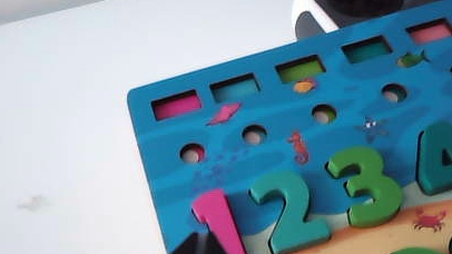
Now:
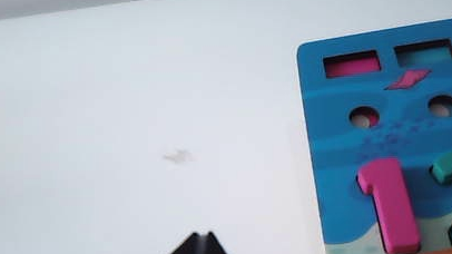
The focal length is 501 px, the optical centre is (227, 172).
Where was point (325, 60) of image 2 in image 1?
[153, 103]
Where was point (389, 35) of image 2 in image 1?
[204, 74]
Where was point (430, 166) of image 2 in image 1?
[248, 190]
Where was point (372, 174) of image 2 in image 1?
[202, 205]
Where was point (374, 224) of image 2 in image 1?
hidden
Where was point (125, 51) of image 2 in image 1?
out of view
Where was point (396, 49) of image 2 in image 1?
[212, 87]
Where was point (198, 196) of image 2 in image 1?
[59, 242]
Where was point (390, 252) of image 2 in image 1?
out of view
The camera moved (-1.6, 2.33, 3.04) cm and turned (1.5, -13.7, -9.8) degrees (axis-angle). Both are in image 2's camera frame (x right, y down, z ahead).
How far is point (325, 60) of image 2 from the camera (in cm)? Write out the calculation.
Match in image 1: (153, 103)
Lens distortion: small
Corrected for the turn = (153, 103) rotated by (-1.5, 13.7, 9.8) degrees = (285, 115)
Shift in y = 115 - 60 = 55 px
Pixels from centre = 115 - 172 = -57 px
Depth = (focal length · move down - pixels from centre · move ahead) / shift = (501 · 2.33 - (-57) · 3.04) / 55 = (1167.33 - (-173.28)) / 55 = 1340.61 / 55 = 24.4 cm
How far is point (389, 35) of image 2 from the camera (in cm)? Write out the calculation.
Match in image 1: (204, 74)
Lens distortion: small
Corrected for the turn = (204, 74) rotated by (-1.5, 13.7, 9.8) degrees = (341, 93)
Shift in y = 93 - 35 = 58 px
Pixels from centre = 93 - 172 = -79 px
Depth = (focal length · move down - pixels from centre · move ahead) / shift = (501 · 2.33 - (-79) · 3.04) / 58 = (1167.33 - (-240.16)) / 58 = 1407.49 / 58 = 24.3 cm
